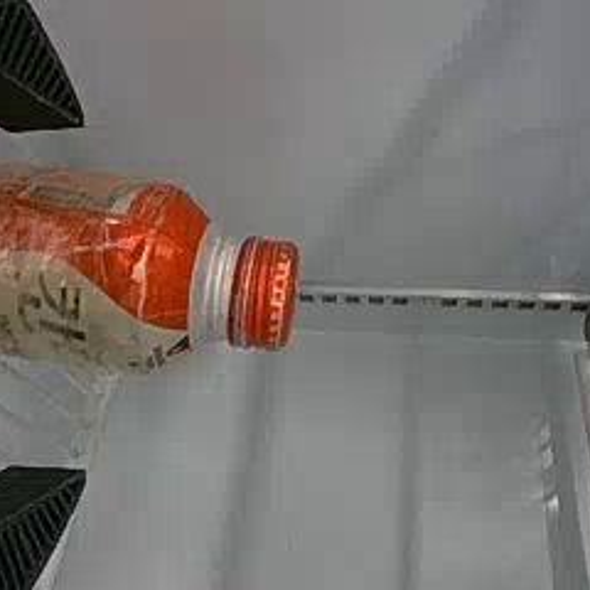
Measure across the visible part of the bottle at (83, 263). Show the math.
Actual span ~ 6.0 cm
Opposite edges: (71, 363), (95, 175)
Apparent span = sqrt((95 - 71)**2 + (363 - 175)**2) = 190 px
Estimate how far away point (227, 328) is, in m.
0.169
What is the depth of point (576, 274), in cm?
27.6
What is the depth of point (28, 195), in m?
0.160
